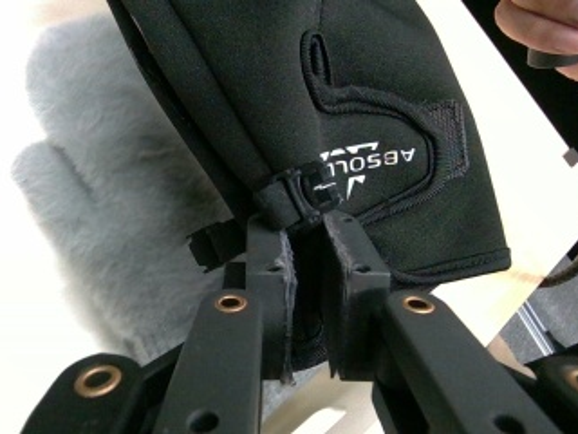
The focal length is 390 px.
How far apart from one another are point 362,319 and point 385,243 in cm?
4.7

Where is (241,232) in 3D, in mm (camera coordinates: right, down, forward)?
(-14, 5, 115)

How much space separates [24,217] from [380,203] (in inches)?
7.30

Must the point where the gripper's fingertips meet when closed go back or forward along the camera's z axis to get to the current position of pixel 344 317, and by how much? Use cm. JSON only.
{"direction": "back", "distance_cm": 3.6}

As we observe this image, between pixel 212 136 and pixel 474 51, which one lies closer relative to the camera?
pixel 212 136

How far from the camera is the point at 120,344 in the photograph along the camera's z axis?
19.8cm

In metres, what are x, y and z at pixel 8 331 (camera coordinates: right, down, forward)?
(-0.134, 0.055, 0.178)

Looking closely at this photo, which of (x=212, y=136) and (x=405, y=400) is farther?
(x=212, y=136)

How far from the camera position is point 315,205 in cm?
9.7

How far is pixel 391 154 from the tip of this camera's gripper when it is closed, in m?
0.040

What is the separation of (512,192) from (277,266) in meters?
0.469

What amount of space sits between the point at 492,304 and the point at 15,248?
37.4cm

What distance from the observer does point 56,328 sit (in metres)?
0.189

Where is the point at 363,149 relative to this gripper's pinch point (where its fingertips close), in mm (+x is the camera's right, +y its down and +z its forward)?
(19, -27, 1)

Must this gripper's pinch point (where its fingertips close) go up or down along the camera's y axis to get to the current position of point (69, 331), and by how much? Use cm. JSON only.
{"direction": "down", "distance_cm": 5.1}

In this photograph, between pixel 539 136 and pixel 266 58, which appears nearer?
pixel 266 58

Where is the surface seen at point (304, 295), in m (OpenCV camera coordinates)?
(0.004, 0.020, 0.099)

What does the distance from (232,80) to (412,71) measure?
7.4 cm

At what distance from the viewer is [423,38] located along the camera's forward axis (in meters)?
0.150

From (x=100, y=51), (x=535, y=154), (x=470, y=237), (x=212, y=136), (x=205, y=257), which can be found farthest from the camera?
(x=535, y=154)

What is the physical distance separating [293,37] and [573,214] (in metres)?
0.555

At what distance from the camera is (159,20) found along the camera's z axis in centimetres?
9.0

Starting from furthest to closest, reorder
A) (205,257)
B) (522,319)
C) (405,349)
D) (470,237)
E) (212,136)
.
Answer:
(522,319)
(470,237)
(205,257)
(212,136)
(405,349)

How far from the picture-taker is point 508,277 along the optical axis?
0.396 metres

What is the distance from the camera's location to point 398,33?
0.453ft

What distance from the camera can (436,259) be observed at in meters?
0.133

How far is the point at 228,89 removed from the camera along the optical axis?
92 millimetres
